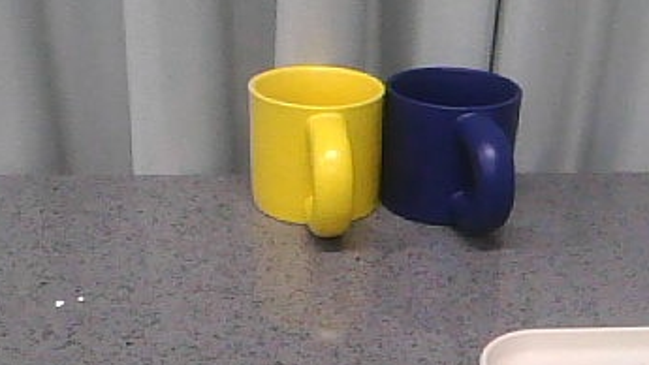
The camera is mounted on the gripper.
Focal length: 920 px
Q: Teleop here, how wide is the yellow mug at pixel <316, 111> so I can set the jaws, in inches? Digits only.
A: 3.3
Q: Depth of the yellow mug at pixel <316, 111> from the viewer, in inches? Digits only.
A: 21.9
